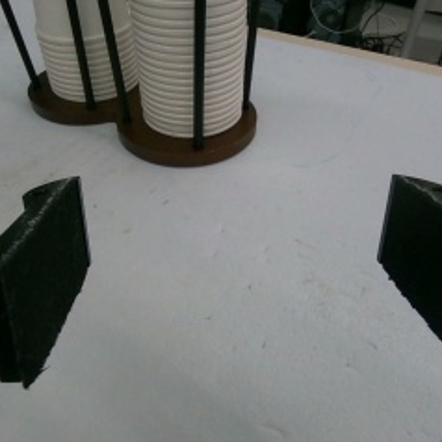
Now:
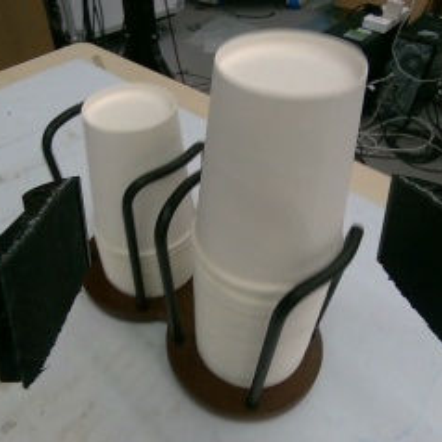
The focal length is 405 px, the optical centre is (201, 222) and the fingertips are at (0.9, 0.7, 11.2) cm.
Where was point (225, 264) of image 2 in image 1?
out of view
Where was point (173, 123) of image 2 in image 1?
out of view
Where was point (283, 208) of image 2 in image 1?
out of view
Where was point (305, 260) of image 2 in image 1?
out of view
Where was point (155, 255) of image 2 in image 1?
[102, 40]
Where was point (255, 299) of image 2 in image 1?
out of view
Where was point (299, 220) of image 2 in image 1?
out of view
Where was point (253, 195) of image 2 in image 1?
out of view
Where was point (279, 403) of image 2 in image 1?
[223, 152]
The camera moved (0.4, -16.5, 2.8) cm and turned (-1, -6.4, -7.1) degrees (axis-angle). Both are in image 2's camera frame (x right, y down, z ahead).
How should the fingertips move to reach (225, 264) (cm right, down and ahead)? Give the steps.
In image 1: out of view, so can't triangulate
Depth by eye ≈ 18.6 cm
Right of the camera = (x − centre x) × depth / focal length = (225 − 201) × 18.6 / 405 = 1.1 cm
Down from the camera = (y − centre y) × depth / focal length = (264 − 222) × 18.6 / 405 = 1.9 cm
Offset = (right, down, depth) − fingertips = (1.1, 1.9, 18.6) − (0.9, 0.7, 11.2) = (0.2, 1.2, 7.4) cm
Between the fingers? no
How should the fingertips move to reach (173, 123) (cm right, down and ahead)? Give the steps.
In image 1: out of view, so can't triangulate
Depth by eye ≈ 22.9 cm
Right of the camera = (x − centre x) × depth / focal length = (173 − 201) × 22.9 / 405 = -1.6 cm
Down from the camera = (y − centre y) × depth / focal length = (123 − 222) × 22.9 / 405 = -5.6 cm
Offset = (right, down, depth) − fingertips = (-1.6, -5.6, 22.9) − (0.9, 0.7, 11.2) = (-2.5, -6.3, 11.7) cm
Between the fingers? no
